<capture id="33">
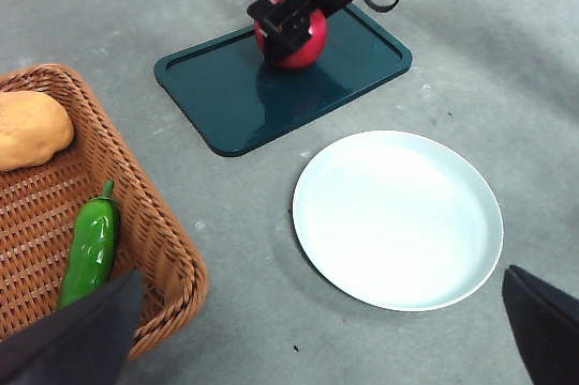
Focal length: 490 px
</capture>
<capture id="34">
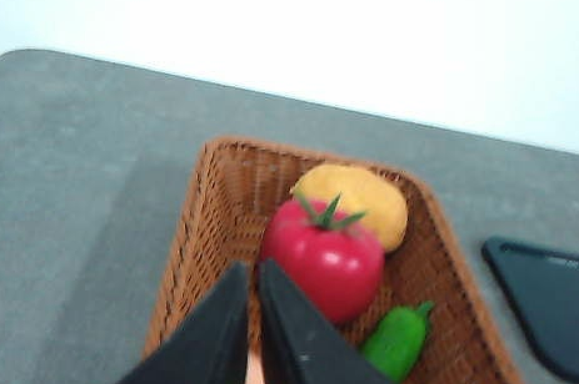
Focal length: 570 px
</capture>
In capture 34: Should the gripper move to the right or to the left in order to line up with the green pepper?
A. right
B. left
A. right
